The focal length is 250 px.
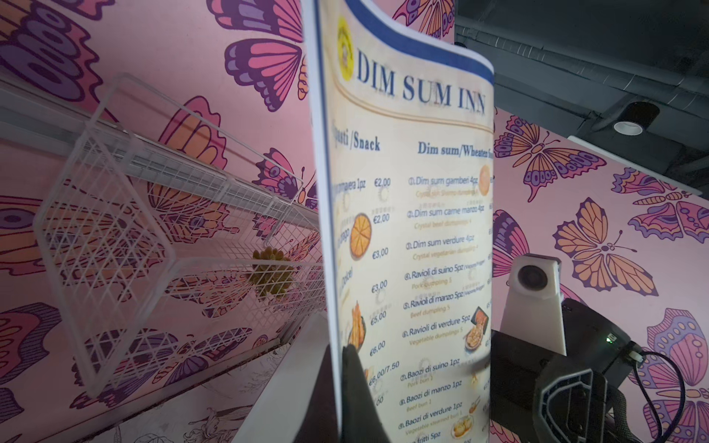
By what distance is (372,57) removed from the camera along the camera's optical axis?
94 mm

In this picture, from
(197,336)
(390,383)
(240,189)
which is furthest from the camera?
(197,336)

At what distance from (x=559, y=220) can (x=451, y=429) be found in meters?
0.68

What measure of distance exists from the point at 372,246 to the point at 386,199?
0.02m

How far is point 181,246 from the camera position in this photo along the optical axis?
349 mm

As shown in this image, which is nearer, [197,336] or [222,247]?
[222,247]

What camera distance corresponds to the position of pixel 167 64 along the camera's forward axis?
0.23 metres

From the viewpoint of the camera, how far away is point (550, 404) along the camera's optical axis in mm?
178

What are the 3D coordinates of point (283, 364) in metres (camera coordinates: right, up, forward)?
(-0.099, -0.230, 0.416)

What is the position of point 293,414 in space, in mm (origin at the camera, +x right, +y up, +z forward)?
(-81, -304, 408)

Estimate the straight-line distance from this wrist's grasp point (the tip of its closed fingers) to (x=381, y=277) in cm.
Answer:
3.7

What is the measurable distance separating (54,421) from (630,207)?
1.14 m

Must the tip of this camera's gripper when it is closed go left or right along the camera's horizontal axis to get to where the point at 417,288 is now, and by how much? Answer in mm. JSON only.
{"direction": "right", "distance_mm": 40}

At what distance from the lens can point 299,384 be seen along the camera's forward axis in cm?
41.5

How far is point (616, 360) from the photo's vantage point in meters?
0.25

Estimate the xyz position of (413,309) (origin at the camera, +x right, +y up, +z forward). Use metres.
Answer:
(0.038, -0.046, 0.134)

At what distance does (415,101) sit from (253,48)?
256 mm

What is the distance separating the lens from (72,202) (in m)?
0.23

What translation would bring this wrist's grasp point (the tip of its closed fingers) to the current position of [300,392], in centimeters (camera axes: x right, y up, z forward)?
(-7.1, -22.2, 31.8)

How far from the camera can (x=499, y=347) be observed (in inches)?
9.11

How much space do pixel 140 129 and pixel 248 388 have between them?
0.57m

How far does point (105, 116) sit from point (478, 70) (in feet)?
0.90

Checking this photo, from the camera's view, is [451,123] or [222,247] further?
[222,247]

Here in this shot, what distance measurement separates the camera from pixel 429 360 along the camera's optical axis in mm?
145

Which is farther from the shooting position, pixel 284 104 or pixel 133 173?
pixel 284 104

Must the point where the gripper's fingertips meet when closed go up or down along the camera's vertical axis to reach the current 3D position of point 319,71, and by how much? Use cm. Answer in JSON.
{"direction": "up", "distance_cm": 8.3}

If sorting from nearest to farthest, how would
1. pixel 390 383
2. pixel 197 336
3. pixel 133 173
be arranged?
pixel 390 383 → pixel 133 173 → pixel 197 336
